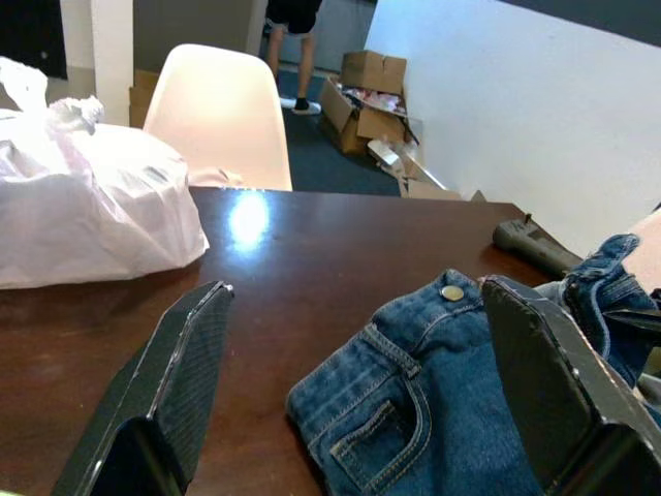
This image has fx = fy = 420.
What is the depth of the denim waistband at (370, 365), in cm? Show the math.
True size ≈ 18.5 cm
Endpoints: (301, 430), (466, 277)
Apparent size = √((466 - 301)² + (430 - 277)²) = 225 px
Depth = focal length · true size / apparent size = 420 · 18.5 / 225 = 34.5 cm
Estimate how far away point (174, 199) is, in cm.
39.3
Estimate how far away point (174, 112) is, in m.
1.03
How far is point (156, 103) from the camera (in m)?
1.02
